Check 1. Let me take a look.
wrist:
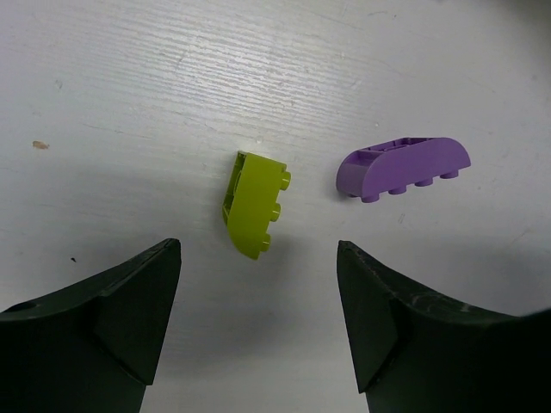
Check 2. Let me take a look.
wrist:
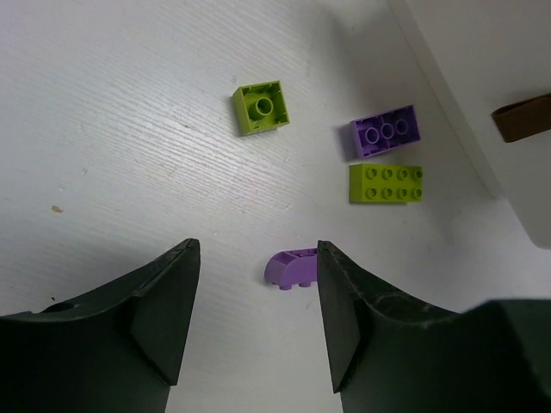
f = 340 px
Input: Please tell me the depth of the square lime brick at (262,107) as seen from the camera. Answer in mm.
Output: about 250 mm
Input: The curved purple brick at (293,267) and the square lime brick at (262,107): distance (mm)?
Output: about 119 mm
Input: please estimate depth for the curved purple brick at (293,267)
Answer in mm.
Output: about 244 mm
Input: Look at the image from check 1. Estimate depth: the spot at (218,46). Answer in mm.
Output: about 166 mm
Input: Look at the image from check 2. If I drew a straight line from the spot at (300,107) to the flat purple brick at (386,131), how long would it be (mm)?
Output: about 77 mm
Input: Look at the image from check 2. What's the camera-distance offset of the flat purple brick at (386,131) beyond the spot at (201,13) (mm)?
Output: about 42 mm
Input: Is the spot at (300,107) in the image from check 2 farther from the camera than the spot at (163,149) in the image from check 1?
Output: yes
